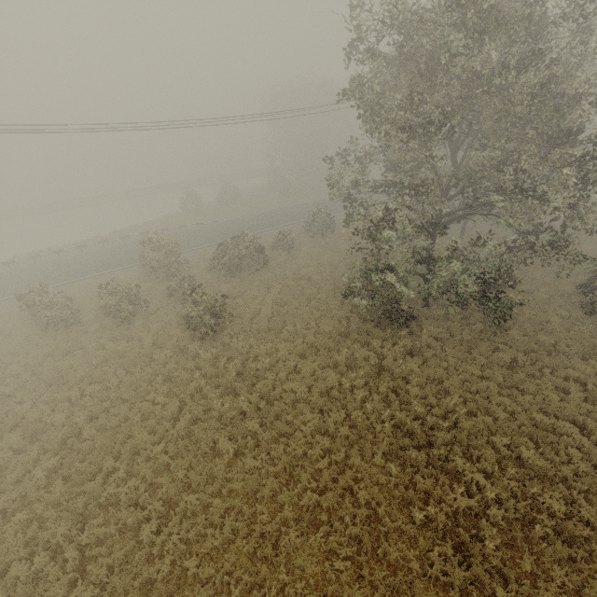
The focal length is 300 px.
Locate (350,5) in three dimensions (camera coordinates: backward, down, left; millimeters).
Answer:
(-11188, -10995, -1940)

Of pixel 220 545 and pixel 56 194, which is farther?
pixel 56 194

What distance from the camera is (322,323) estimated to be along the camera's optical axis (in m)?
17.7

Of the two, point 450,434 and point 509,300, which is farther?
point 509,300

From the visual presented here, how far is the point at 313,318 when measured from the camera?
17.9 m

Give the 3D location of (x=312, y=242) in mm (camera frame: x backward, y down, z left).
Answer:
(-28438, -5376, -1377)

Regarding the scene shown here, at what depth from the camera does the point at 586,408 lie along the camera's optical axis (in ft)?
37.9

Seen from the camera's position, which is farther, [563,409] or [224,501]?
[563,409]

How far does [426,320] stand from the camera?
53.4 ft

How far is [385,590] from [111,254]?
106 feet

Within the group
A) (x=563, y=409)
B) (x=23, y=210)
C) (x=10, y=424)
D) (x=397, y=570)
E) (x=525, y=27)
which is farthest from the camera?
(x=23, y=210)

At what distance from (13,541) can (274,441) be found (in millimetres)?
8511

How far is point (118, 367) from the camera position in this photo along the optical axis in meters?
15.7

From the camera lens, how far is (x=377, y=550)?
8.49 m

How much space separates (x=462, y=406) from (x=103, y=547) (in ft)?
43.3

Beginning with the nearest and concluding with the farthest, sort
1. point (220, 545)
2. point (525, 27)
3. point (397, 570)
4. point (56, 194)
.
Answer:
point (397, 570) < point (220, 545) < point (525, 27) < point (56, 194)

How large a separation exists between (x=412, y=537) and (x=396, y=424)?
3.63 m

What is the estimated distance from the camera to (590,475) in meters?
9.48
